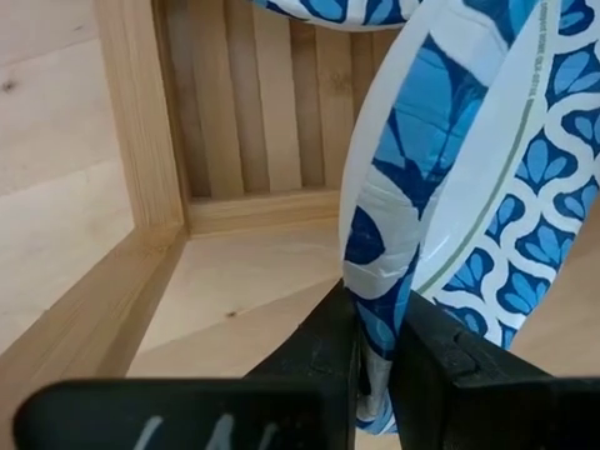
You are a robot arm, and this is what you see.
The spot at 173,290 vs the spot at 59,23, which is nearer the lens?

The spot at 59,23.

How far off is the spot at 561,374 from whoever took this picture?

24.8 centimeters.

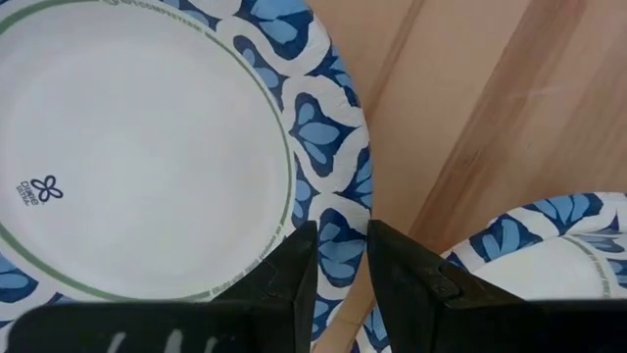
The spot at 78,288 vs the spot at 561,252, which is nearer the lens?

The spot at 78,288.

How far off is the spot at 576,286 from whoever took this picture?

17.1 centimeters.

